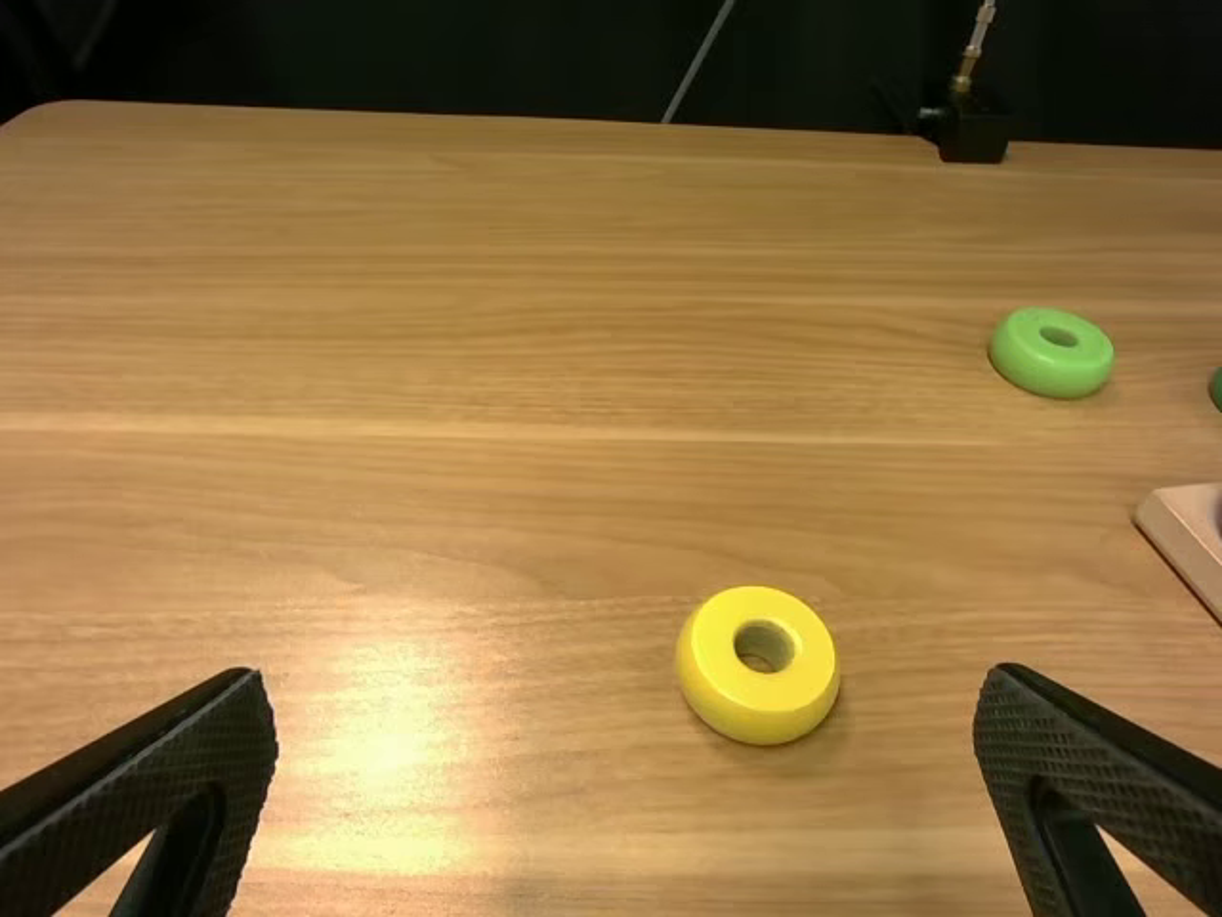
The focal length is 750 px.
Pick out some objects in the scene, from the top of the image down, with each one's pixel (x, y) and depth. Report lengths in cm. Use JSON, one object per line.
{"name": "green ring", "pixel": [1060, 354], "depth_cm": 33.7}
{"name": "wooden board", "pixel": [445, 432], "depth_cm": 30.7}
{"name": "yellow ring", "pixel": [755, 663], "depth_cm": 22.6}

